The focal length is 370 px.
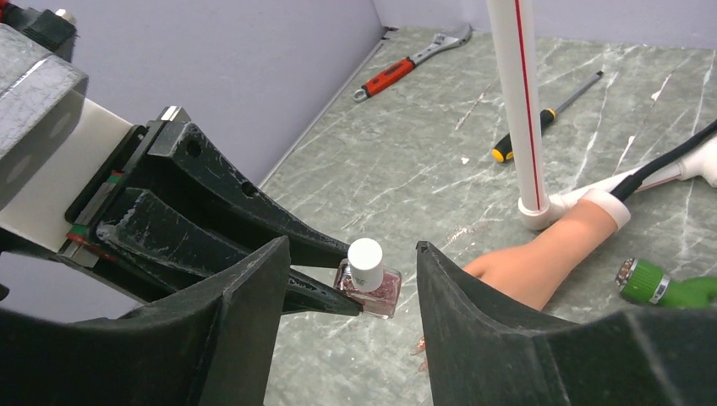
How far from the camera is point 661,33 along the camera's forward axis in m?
0.497

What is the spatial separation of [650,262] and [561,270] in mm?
96

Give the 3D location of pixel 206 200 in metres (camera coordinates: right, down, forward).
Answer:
(-0.073, -0.001, 0.169)

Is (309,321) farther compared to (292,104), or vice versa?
(292,104)

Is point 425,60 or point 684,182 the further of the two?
point 425,60

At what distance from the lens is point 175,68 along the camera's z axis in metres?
0.580

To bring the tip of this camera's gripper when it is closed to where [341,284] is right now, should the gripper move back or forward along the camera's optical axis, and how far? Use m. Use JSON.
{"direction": "forward", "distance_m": 0.044}

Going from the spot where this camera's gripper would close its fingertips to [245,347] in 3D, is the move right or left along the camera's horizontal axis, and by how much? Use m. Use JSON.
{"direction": "left", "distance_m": 0.026}

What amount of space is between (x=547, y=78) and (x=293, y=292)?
1.795 feet

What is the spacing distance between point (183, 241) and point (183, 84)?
1.773 feet

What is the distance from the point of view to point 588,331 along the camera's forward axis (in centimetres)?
3.8

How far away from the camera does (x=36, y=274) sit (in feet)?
1.821

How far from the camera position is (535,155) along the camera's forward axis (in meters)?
0.326

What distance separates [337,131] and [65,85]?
1.979ft

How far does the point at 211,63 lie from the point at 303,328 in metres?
0.458

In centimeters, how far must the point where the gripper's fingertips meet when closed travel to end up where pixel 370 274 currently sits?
2.3

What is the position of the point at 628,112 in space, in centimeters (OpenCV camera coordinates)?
(34.6, -11.7, 47.6)

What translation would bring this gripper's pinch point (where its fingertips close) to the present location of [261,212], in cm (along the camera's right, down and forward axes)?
(-4.5, -1.3, 3.0)

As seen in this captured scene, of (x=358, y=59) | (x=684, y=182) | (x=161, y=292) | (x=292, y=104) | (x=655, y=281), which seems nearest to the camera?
(x=161, y=292)

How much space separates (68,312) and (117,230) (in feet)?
2.142

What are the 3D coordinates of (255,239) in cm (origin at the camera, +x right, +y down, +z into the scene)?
(-5.7, 2.0, 19.1)

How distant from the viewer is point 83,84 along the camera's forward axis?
114mm

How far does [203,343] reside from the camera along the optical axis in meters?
0.074

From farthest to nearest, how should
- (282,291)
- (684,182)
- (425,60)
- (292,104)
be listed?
(292,104)
(425,60)
(684,182)
(282,291)

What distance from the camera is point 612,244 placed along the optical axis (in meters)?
0.403

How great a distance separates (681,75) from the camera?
47.3cm

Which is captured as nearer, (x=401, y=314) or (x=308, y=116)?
(x=401, y=314)
